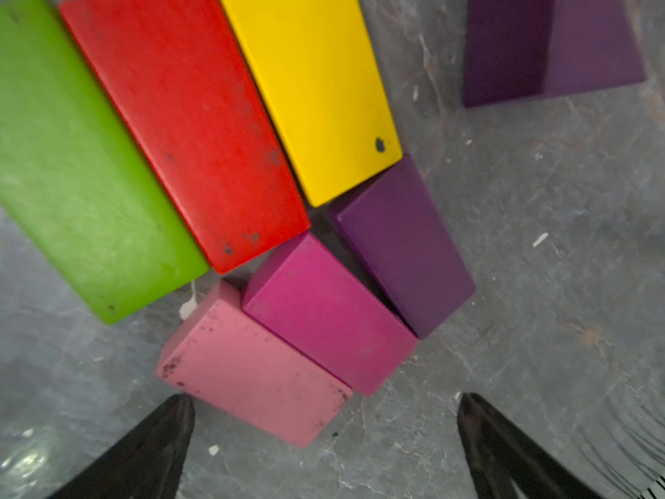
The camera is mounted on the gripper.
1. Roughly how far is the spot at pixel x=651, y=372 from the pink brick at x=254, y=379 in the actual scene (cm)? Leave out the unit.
28.8
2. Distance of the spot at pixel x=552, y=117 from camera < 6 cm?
No
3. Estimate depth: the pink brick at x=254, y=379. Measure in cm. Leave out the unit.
8.8
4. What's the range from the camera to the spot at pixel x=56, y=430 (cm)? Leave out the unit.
8.8
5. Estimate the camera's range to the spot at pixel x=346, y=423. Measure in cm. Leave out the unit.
12.8
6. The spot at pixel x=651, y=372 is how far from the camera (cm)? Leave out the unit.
20.9
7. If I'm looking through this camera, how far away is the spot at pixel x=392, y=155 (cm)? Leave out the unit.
8.1
